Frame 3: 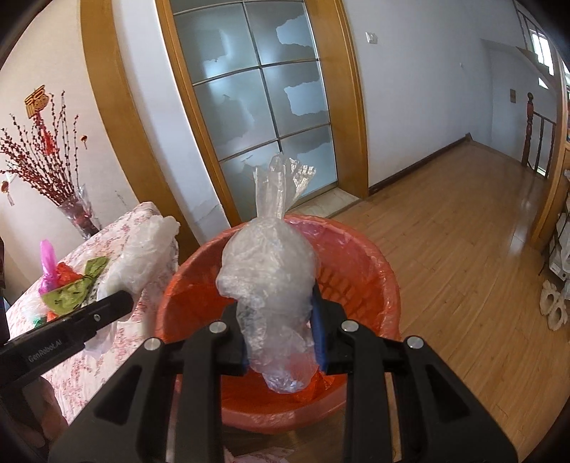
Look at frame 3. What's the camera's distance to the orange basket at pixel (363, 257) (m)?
roughly 0.250 metres
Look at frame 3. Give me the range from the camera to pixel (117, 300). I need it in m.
roughly 0.125 metres
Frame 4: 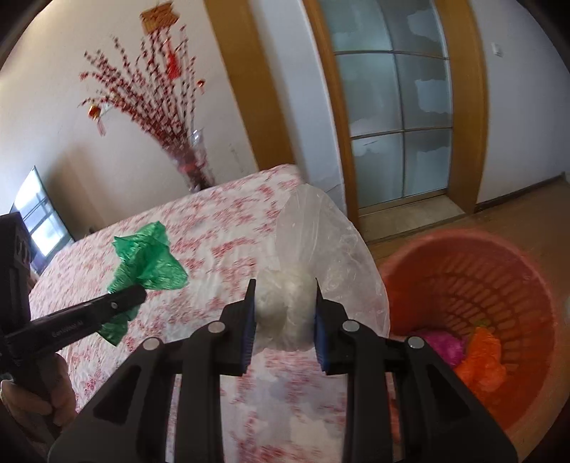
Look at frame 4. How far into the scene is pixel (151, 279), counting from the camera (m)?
roughly 0.183 metres
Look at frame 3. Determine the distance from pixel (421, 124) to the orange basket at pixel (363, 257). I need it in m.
roughly 2.104 metres
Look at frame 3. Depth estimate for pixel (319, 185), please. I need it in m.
roughly 1.745 metres
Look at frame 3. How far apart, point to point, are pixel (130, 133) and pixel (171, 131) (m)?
roughly 0.192 metres
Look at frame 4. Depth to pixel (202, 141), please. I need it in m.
roughly 0.579 metres
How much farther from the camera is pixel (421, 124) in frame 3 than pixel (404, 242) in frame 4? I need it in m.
0.384 metres
